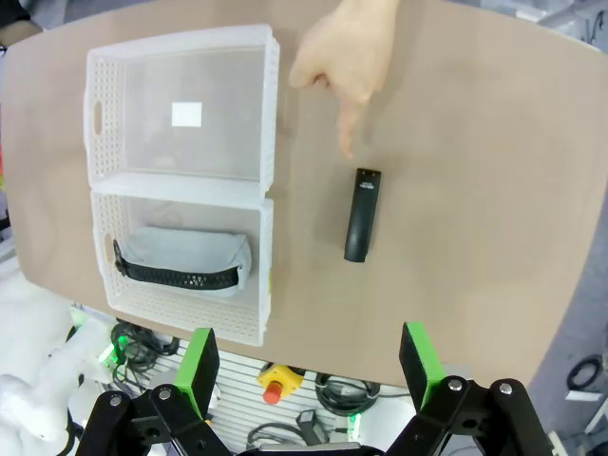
Q1. Depth to the black stapler at (361, 214), please.
A1. 418 mm

Q2. How far is the spot at pixel (575, 245) from me, looking through this camera?
A2. 406 mm

Q3. please estimate depth for the spot at pixel (194, 61)
A3. 433 mm

